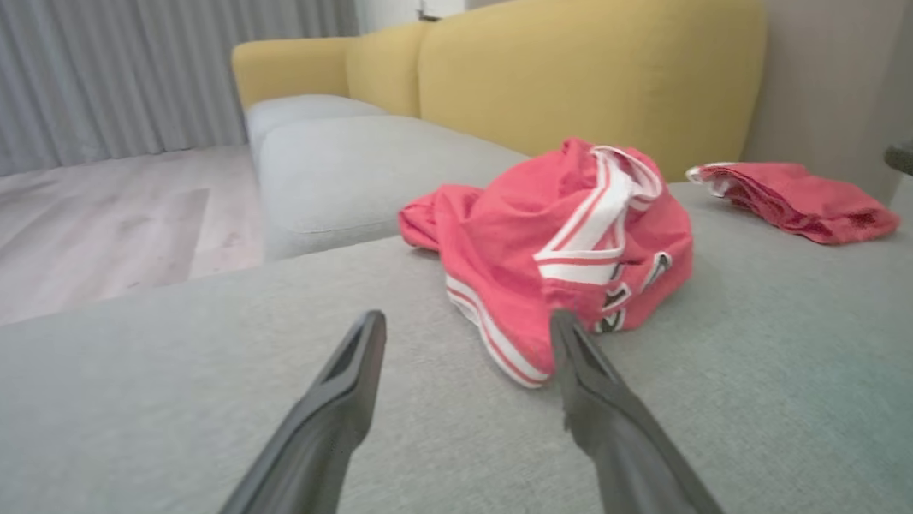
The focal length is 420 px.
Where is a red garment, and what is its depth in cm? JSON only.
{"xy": [567, 236], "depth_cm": 23.5}
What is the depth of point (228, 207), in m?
1.768
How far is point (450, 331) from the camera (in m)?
0.275
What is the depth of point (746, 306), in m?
0.306
